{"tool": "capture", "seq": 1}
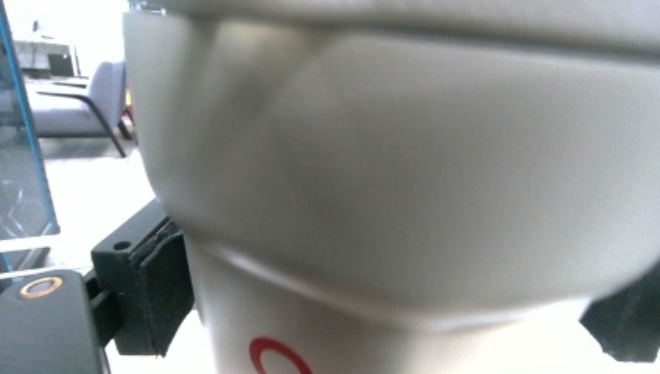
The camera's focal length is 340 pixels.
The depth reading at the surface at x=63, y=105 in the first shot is 2.68 m.
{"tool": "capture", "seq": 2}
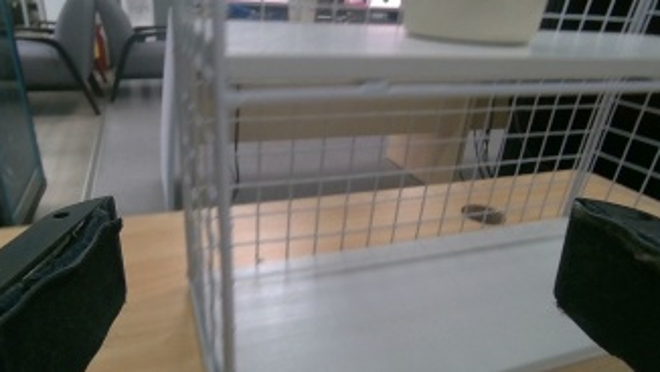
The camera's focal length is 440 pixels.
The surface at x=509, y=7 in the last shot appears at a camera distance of 0.22 m.
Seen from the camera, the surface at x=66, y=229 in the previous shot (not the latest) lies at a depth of 1.81 m.
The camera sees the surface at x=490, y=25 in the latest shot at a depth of 0.22 m.
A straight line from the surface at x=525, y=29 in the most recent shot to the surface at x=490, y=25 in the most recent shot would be 0.02 m long.
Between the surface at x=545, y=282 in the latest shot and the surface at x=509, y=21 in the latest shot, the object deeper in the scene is the surface at x=545, y=282 in the latest shot.
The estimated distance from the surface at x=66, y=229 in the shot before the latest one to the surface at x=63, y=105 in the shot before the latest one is 1.43 m.
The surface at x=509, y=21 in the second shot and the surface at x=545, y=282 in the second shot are 0.24 m apart.
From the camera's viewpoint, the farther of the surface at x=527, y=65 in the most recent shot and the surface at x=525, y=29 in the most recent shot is the surface at x=525, y=29 in the most recent shot.
